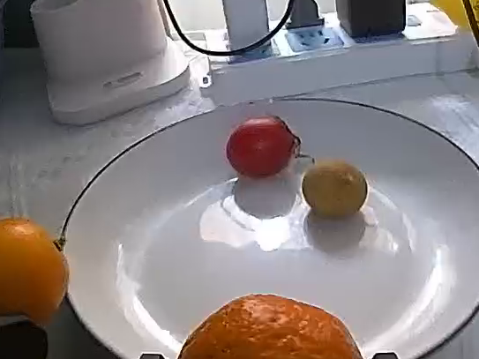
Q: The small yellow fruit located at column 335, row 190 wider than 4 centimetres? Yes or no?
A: no
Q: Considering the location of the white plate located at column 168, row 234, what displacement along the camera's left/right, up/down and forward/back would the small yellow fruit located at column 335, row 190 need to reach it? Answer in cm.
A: left by 7.4 centimetres / down by 1.9 centimetres / forward by 1.3 centimetres
